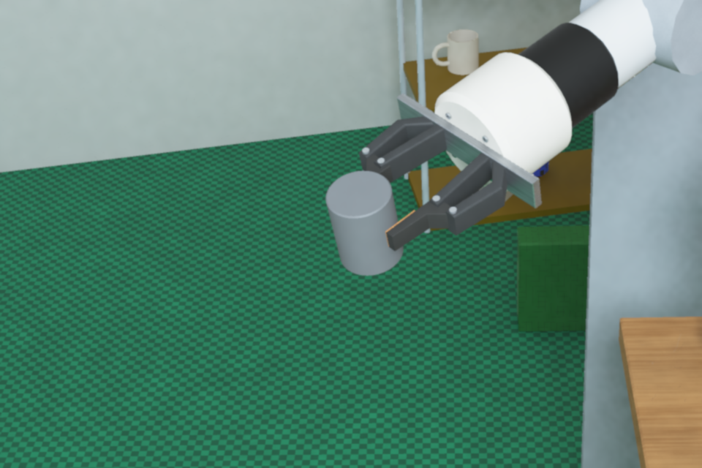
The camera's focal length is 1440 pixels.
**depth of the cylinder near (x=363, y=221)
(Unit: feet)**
2.8

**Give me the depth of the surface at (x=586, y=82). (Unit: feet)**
3.0

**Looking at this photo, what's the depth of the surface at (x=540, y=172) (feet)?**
10.6

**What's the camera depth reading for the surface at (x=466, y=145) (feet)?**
3.0

